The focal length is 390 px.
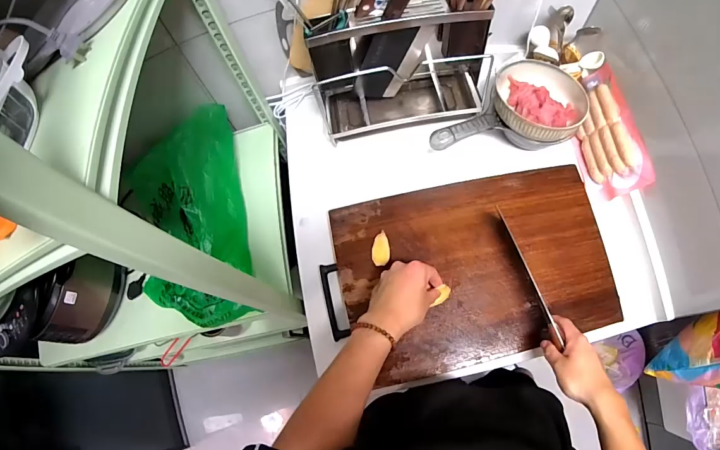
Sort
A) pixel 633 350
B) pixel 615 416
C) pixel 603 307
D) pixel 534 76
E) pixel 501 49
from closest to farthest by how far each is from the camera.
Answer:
pixel 615 416 < pixel 603 307 < pixel 534 76 < pixel 501 49 < pixel 633 350

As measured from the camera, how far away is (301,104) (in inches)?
29.27

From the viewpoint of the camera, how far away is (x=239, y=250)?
26.34 inches

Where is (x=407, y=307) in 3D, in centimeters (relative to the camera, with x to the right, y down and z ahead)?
(5.9, 10.4, 47.9)

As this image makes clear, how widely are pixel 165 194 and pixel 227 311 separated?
0.880 feet

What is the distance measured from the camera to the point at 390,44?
0.564 metres

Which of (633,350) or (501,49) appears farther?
(633,350)

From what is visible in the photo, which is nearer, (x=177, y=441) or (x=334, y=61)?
(x=334, y=61)

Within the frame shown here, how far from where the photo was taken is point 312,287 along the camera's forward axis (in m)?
0.642

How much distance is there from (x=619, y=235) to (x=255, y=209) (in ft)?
2.232

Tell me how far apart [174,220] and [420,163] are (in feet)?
1.543

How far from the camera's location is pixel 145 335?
2.500ft

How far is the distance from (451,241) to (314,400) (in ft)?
1.115

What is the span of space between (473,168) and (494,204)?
8.0 centimetres

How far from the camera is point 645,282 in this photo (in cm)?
55.3

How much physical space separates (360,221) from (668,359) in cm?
59.5

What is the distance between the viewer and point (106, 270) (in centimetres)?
63.8

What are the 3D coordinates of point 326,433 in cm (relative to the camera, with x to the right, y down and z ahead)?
(-4.2, 20.0, 34.5)

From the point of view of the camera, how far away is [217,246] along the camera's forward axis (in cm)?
63.0

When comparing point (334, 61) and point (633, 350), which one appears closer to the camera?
point (334, 61)

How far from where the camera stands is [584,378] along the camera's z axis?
387 millimetres

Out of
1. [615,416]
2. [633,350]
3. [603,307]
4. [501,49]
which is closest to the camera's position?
[615,416]

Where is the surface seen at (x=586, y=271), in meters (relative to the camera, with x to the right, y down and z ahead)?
(0.372, 0.071, 0.566)
